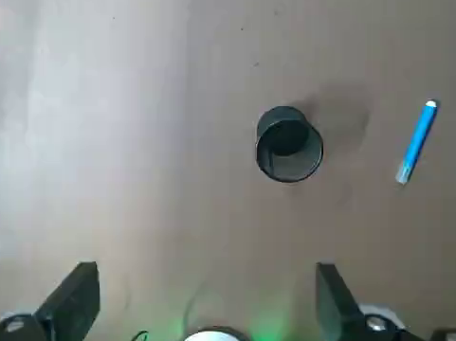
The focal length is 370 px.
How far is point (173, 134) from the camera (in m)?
0.593
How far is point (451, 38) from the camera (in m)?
0.524
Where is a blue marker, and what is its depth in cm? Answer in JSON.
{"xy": [429, 110], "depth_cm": 55.3}
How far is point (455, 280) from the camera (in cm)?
63.3
